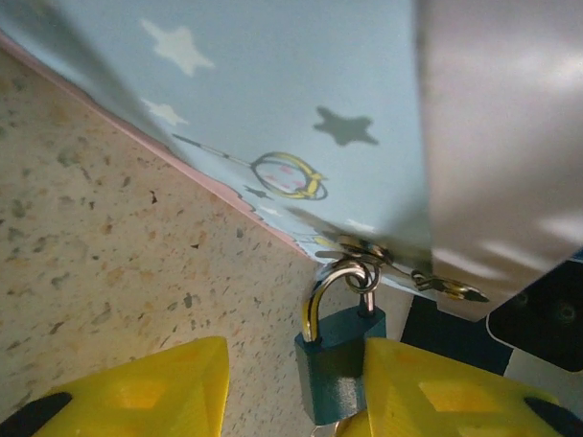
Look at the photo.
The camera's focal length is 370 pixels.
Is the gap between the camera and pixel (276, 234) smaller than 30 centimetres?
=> Yes.
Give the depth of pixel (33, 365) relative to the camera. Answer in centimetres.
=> 6.9 centimetres.
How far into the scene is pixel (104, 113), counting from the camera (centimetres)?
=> 6.8 centimetres.
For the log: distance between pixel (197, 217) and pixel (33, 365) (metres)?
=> 0.047 metres.
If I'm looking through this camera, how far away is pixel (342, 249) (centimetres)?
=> 9.9 centimetres.
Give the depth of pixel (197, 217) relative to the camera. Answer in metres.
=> 0.099 metres.
